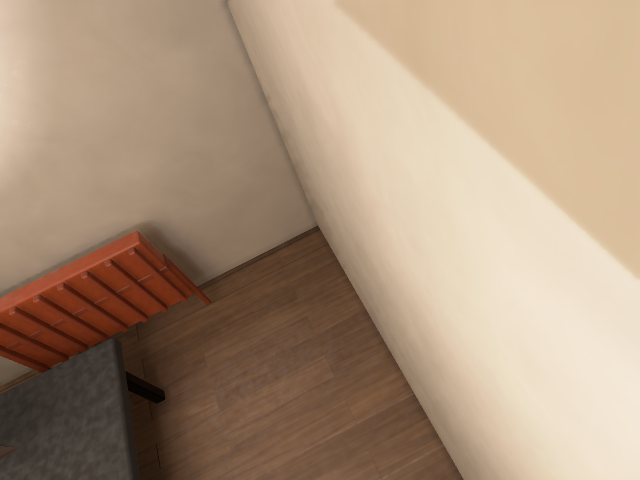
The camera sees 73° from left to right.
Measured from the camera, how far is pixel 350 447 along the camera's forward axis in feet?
6.720

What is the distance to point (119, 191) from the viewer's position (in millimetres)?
2057

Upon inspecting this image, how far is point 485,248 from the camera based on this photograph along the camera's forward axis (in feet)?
1.564

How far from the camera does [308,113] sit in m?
1.132

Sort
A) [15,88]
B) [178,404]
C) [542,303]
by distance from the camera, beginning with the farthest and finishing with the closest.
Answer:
1. [178,404]
2. [15,88]
3. [542,303]

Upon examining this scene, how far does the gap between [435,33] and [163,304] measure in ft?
7.491

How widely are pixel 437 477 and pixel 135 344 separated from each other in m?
1.862

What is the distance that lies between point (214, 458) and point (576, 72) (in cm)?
236.2

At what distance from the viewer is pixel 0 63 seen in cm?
150.2

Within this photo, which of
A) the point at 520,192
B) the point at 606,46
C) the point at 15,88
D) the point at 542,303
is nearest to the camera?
the point at 606,46

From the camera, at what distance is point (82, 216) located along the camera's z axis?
2.074m

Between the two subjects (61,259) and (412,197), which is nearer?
(412,197)

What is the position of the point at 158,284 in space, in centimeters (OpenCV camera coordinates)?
(-84.8, 23.4, 226.5)

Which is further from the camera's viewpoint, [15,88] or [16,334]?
[16,334]

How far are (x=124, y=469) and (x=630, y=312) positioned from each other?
6.588 ft

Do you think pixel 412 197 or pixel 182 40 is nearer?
pixel 412 197

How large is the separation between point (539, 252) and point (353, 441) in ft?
6.354

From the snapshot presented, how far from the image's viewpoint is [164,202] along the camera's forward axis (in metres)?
2.209

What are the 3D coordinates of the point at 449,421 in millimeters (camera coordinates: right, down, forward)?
(426, 596, 1417)

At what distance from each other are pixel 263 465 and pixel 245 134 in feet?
5.297

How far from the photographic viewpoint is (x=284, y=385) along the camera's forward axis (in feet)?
7.516

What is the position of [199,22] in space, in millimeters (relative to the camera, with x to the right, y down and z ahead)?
(-465, -840, 1665)

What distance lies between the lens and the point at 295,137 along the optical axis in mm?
1665
